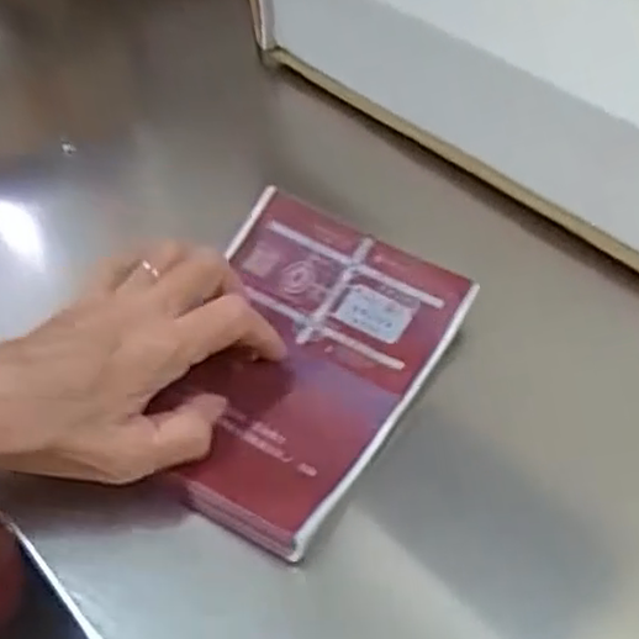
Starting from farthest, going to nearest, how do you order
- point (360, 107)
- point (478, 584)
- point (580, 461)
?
point (478, 584) → point (580, 461) → point (360, 107)

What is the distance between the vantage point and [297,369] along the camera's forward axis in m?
0.40

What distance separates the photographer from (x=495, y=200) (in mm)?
490

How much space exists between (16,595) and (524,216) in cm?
78.1

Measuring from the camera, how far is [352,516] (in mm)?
895

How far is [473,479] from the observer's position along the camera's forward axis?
825mm

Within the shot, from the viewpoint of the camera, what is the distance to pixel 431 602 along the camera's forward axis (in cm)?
85.4

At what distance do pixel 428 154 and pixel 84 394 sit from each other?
0.27 metres

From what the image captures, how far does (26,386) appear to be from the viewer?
0.33 metres

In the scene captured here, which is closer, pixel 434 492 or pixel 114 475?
pixel 114 475

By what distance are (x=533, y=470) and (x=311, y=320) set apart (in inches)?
17.14

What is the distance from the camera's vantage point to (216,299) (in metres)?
0.37

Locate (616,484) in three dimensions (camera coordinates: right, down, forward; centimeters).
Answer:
(26.4, 14.7, 73.9)

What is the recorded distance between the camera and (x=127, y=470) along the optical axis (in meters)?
0.34

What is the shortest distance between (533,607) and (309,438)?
0.53m

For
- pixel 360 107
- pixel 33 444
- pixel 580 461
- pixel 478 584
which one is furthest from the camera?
pixel 478 584

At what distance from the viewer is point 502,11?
0.54 metres

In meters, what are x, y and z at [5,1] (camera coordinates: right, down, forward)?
(-0.258, -0.261, 0.697)

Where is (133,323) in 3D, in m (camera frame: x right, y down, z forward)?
(-0.078, 0.002, 0.353)

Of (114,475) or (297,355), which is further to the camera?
(297,355)

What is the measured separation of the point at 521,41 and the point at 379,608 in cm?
58.3

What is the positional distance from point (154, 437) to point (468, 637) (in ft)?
1.96

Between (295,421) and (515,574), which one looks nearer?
(295,421)
